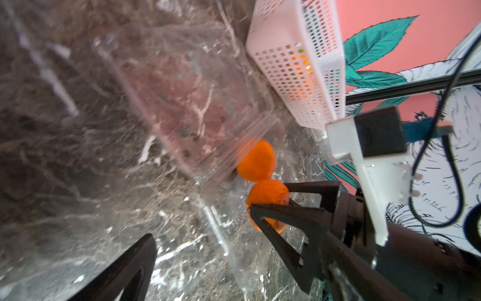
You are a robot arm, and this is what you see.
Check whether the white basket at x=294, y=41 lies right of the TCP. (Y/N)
Y

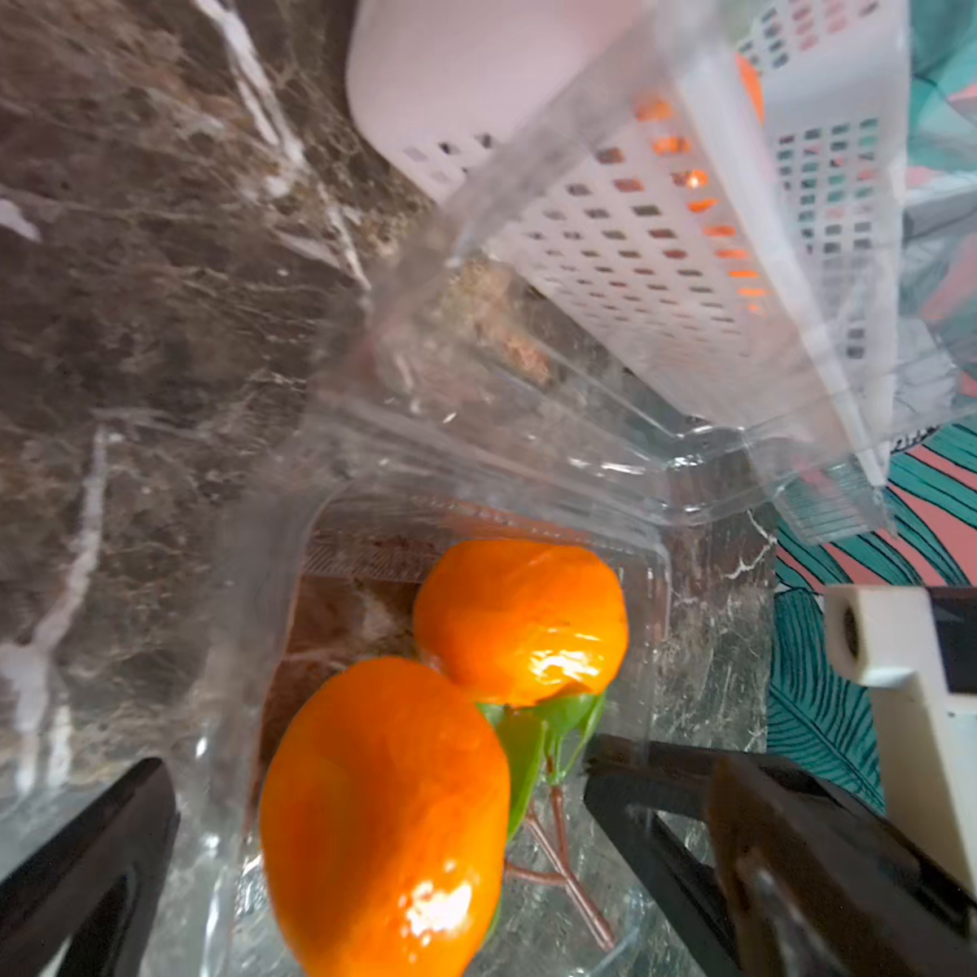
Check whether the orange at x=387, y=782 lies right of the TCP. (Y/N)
N

